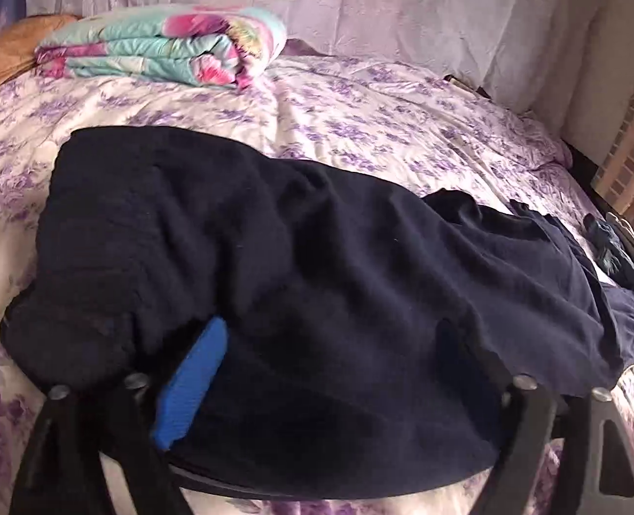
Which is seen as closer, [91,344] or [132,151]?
[91,344]

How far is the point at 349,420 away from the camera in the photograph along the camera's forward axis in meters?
0.099

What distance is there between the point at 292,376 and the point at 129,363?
59mm

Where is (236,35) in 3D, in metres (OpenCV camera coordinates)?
(-0.113, -0.294, 0.312)

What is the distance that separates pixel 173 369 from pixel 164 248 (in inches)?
1.84

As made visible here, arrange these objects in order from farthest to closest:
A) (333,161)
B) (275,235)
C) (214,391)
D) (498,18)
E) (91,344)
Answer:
(498,18)
(333,161)
(275,235)
(214,391)
(91,344)

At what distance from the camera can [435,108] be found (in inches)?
24.11

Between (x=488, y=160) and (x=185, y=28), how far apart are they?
0.635 m

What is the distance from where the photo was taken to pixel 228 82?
13.93 inches

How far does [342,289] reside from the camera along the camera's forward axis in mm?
128

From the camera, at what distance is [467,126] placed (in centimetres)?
61.8

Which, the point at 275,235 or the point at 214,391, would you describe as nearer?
the point at 214,391

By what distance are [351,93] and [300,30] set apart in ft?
0.873

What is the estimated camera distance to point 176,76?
0.327 metres

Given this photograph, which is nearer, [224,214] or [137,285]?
[137,285]

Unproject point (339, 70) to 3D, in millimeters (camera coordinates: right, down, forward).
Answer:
(49, -446, 617)

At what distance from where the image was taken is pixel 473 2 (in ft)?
1.640

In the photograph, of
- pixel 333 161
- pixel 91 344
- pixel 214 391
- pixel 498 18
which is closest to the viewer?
pixel 91 344

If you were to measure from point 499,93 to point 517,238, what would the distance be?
29.72 inches

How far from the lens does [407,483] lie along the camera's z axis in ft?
0.302

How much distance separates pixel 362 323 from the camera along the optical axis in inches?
4.85

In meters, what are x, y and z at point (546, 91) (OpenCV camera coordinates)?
(0.775, -0.555, 0.677)

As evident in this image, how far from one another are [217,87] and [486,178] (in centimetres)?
45.6
